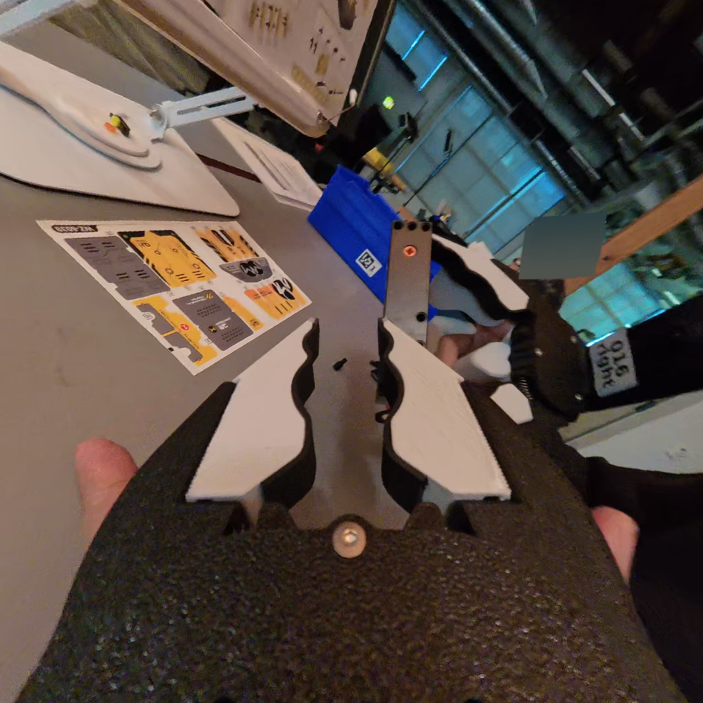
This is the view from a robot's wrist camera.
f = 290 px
**How far off is pixel (523, 443) from whoever took this picture?
[a] 107 millimeters [b] 51 millimeters [c] 36 millimeters [d] 74 millimeters**
[d]

**I'd like to know the distance between pixel (523, 443) and pixel (233, 37).
[a] 262 millimeters [b] 449 millimeters**
[a]

**How distant is pixel (113, 621) from pixel (141, 482)?
[a] 42 millimeters [b] 26 millimeters [c] 15 millimeters**
[b]

**Camera-to-pixel (141, 482) range?
[a] 32 millimeters [b] 65 millimeters**
[b]

**How far away from the viewer does pixel (160, 305) sit?
[a] 203 millimeters [b] 443 millimeters**
[a]

**How far does pixel (3, 643) lie from the point of view of this shot?
[a] 90 millimeters [b] 164 millimeters**
[a]

**please estimate depth for pixel (233, 37)
[a] 525 millimeters [b] 178 millimeters [c] 366 millimeters [d] 255 millimeters**
[b]

